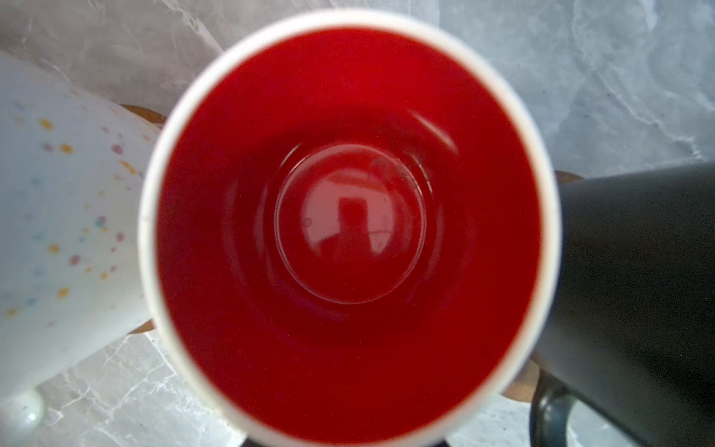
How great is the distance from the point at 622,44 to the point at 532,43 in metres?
0.048

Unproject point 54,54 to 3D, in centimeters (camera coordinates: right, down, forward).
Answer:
(-16.4, -8.5, 13.8)

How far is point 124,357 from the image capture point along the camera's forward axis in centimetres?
14.1

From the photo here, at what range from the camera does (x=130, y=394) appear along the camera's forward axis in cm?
14.2

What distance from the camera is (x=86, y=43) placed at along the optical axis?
0.138m

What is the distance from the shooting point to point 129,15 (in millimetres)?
137

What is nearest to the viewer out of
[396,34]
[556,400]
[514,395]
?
[396,34]

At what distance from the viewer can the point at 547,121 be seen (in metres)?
0.136

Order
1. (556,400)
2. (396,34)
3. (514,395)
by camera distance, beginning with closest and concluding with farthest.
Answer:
1. (396,34)
2. (556,400)
3. (514,395)

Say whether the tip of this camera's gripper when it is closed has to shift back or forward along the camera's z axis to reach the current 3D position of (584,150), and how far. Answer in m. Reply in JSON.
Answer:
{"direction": "forward", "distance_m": 0.041}

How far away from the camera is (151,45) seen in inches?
5.42

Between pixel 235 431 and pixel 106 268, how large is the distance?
0.128 m

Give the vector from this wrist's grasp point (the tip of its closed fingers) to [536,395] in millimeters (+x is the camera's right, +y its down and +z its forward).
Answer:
(80, 20, 12)

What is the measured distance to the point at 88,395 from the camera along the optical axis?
14.2 centimetres

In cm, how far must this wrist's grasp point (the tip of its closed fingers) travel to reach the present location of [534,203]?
7.8

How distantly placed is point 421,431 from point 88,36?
22.5 cm

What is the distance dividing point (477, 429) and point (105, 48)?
285mm

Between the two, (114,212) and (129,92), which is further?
(129,92)

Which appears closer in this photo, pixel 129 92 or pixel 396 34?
pixel 396 34

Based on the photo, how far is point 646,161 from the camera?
0.135 m

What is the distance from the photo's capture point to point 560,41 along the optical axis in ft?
0.443

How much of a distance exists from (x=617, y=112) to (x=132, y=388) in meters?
0.304

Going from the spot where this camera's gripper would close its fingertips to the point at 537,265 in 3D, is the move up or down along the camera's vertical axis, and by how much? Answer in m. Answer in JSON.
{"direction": "up", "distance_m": 0.042}

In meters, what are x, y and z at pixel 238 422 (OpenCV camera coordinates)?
(-0.022, 0.038, 0.050)

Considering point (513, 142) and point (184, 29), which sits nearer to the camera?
point (513, 142)

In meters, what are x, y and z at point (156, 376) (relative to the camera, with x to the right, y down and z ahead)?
(-0.109, 0.083, 0.141)

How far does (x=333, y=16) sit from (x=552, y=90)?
14.5 centimetres
